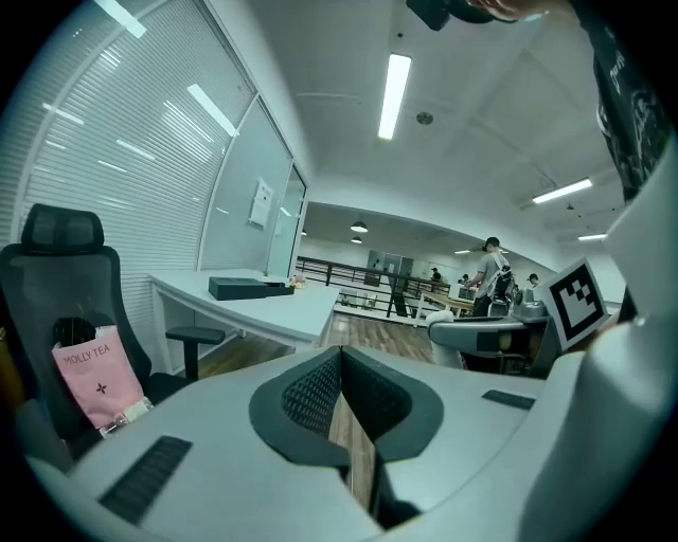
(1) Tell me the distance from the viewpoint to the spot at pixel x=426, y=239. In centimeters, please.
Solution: 451.8 centimeters.
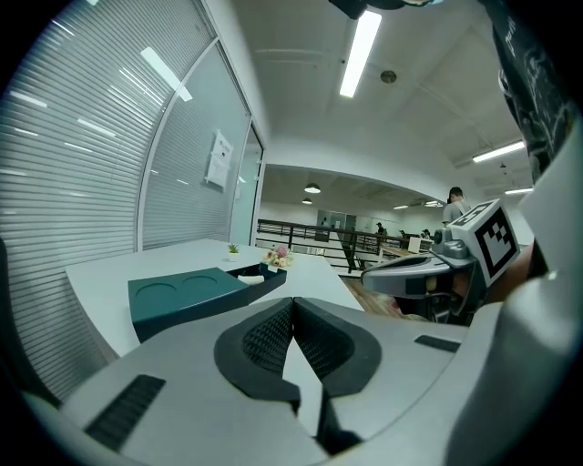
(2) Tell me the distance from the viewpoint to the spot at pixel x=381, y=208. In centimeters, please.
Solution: 431.4 centimeters.
